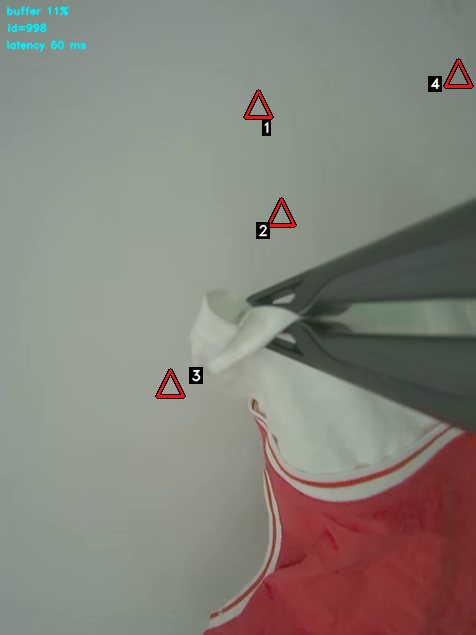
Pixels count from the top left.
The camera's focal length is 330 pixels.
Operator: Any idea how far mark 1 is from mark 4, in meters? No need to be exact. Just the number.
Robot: 0.27
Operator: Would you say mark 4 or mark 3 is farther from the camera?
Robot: mark 4
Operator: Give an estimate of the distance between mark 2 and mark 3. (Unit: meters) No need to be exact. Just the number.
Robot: 0.19
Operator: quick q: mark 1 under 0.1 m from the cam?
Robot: no
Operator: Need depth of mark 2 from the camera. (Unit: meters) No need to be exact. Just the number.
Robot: 0.30
